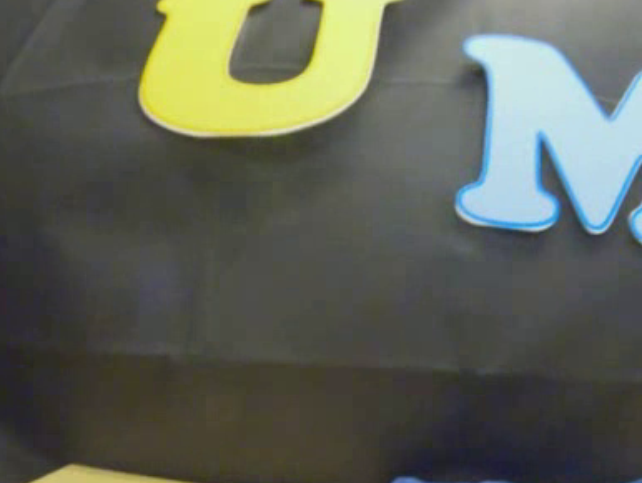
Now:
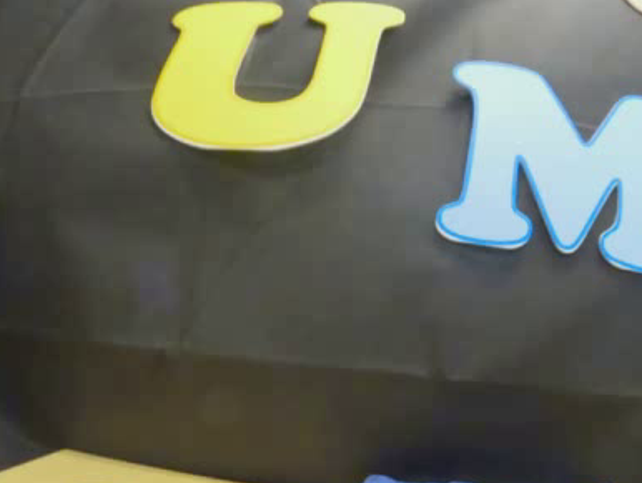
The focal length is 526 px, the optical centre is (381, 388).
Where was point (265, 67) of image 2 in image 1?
[261, 48]
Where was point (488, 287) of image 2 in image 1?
[514, 273]
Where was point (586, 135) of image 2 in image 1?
[607, 109]
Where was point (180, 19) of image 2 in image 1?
[165, 3]
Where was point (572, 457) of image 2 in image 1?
[609, 449]
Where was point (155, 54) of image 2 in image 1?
[141, 41]
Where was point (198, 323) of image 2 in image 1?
[206, 325]
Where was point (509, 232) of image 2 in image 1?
[534, 213]
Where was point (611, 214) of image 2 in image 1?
[639, 191]
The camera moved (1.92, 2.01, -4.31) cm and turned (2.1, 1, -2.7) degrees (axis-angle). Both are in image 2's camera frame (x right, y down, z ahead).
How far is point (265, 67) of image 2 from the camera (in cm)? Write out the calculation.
Match in image 1: (261, 48)
Lens distortion: too large to triangulate
Estimated depth ≈ 60.9 cm
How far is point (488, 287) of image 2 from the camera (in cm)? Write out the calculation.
Match in image 1: (514, 273)
Lens distortion: too large to triangulate
Estimated depth ≈ 64.0 cm
